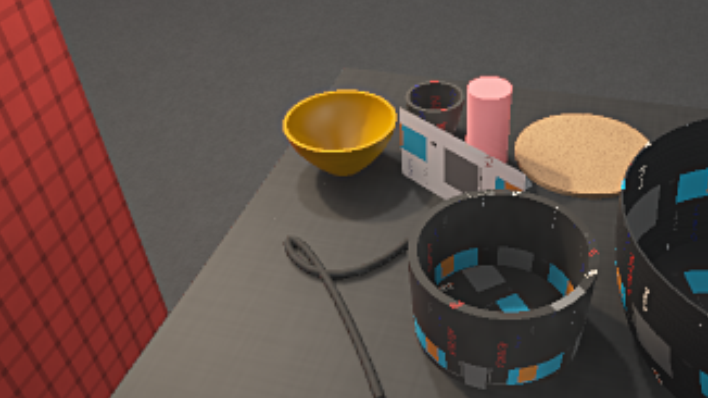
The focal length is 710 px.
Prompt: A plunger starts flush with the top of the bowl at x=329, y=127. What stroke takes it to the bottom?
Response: 36 millimeters

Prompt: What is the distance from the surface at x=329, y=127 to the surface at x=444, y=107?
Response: 94 millimeters

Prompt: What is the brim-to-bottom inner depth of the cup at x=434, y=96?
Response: 26 millimeters

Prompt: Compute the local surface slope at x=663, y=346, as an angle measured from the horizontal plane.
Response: 78°

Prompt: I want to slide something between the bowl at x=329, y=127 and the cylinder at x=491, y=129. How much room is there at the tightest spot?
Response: 51 millimeters

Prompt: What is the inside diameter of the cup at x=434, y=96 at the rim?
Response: 40 millimeters

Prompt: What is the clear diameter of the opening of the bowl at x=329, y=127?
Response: 77 millimeters

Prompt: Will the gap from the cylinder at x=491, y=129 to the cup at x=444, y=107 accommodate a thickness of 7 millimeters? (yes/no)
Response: yes

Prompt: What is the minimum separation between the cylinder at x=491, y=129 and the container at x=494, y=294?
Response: 98 millimeters

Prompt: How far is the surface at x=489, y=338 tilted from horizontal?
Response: 89°

